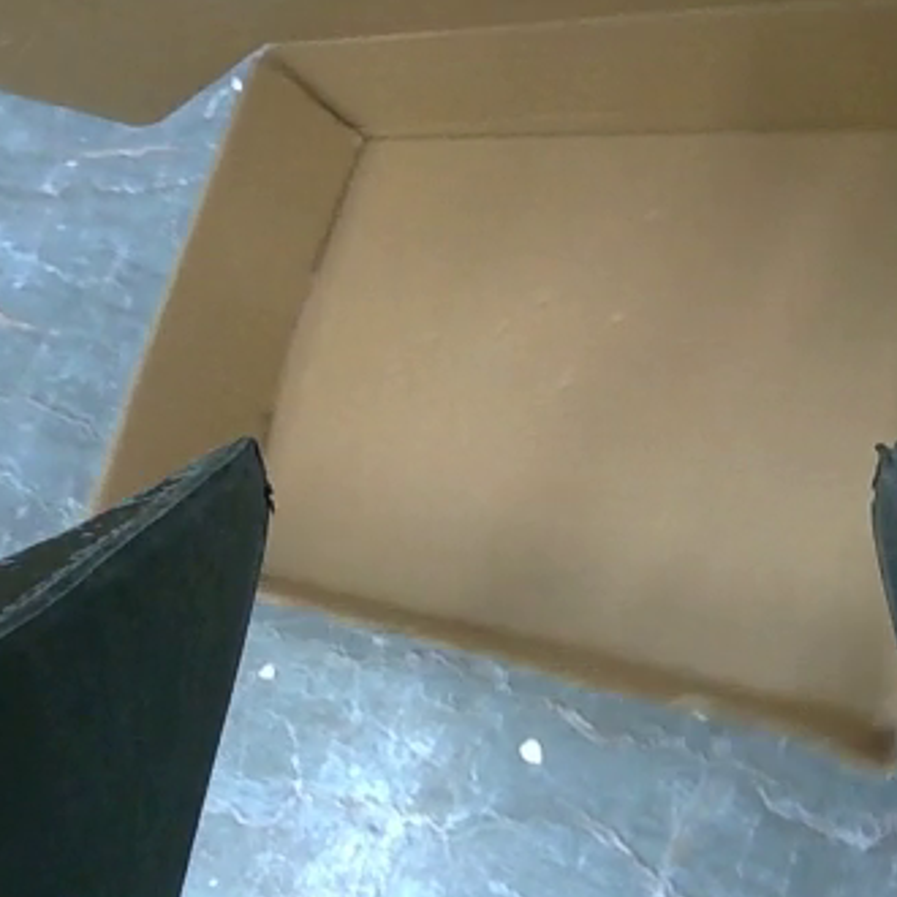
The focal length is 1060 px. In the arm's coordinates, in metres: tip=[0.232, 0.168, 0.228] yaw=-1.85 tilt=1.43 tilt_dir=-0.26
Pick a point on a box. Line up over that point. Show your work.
Box: at (612, 210)
Going straight down, the gripper lands at: (684, 747)
Error right in the image ≈ -0.010 m
Error up in the image ≈ 0.166 m
Image right, in the arm's axes = (cos(yaw), sin(yaw)) = (cos(-1.85), sin(-1.85)) = (-0.276, -0.961)
Image up, in the arm's axes = (-sin(yaw), cos(yaw)) = (0.961, -0.276)
Move = error right * image right + error up * image up = -0.010 * (-0.276, -0.961) + 0.166 * (0.961, -0.276) = (0.162, -0.036) m
Target = tip + move = (0.232, 0.168) + (0.162, -0.036) = (0.394, 0.132) m
Length of the move = sqrt(0.162^2 + (-0.036)^2) = 0.166 m
Lined up to begin with (within 0.02 m)? 0.166 >= 0.02, so no
